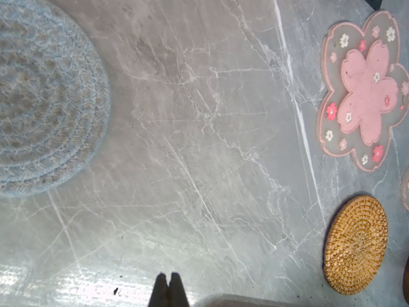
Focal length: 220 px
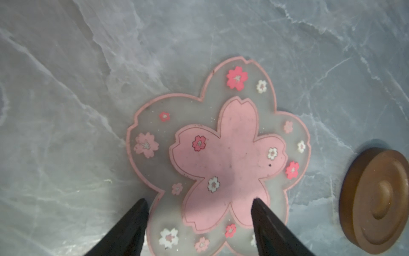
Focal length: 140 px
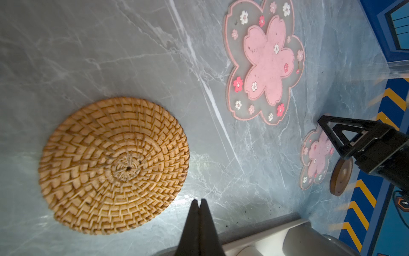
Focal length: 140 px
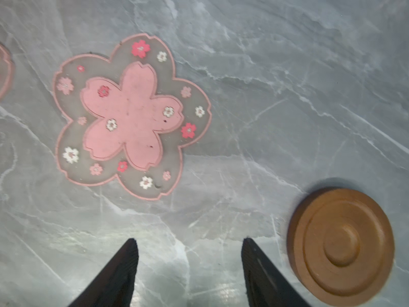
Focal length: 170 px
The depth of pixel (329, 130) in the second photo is 144 mm.
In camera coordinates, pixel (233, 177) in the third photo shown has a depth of 189 mm.
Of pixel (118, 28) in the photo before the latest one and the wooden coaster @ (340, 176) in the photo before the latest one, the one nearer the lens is pixel (118, 28) in the photo before the latest one.
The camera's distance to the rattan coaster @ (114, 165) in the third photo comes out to 112 mm.
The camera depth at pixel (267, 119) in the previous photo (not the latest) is 202 mm.
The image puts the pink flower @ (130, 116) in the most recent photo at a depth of 165 mm.
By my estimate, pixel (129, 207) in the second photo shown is 95 mm from the camera.
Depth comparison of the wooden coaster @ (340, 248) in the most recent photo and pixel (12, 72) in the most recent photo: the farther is the wooden coaster @ (340, 248) in the most recent photo.
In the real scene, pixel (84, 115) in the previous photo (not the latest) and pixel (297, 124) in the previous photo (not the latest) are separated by 288 mm, point to point.
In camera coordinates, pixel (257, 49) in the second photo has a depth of 117 mm.
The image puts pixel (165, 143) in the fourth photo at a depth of 170 mm.
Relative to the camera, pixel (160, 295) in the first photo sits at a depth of 76 mm.
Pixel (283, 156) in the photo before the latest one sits 241 mm from the camera.
